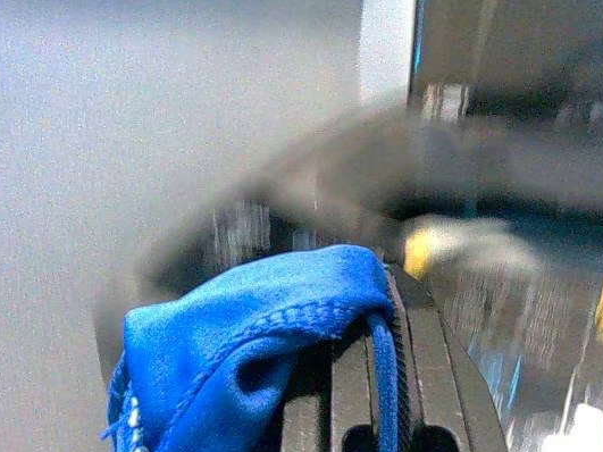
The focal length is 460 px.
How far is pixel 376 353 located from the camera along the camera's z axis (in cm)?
7.5

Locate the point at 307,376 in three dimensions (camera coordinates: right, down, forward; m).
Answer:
(0.001, 0.024, 0.075)

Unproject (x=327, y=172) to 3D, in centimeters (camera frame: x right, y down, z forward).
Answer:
(2.1, -4.2, 35.9)

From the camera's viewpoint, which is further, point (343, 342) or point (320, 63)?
point (320, 63)

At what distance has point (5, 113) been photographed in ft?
1.044

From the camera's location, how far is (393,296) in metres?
0.089

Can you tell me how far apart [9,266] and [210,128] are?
21.0 centimetres

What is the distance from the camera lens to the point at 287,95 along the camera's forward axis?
1.759 ft

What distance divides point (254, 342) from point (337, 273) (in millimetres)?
21

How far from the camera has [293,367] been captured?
0.076 m

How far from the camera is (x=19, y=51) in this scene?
1.043ft

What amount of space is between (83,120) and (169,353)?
331mm

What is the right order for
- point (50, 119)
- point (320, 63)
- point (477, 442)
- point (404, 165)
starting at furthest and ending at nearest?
point (320, 63)
point (404, 165)
point (50, 119)
point (477, 442)

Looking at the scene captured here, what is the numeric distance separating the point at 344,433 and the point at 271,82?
0.489m

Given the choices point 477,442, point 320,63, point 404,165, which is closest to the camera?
point 477,442

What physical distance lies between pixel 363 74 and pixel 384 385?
2.095 feet

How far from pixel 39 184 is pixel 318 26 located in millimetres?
375

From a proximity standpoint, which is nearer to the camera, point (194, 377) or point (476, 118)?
point (194, 377)

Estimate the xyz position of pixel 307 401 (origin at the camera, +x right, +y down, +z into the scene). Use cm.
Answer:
(0.1, 2.7, 7.2)

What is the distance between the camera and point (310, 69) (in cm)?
56.2

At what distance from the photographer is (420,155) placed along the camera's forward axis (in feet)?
1.470

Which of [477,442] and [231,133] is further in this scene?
[231,133]

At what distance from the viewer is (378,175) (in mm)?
400
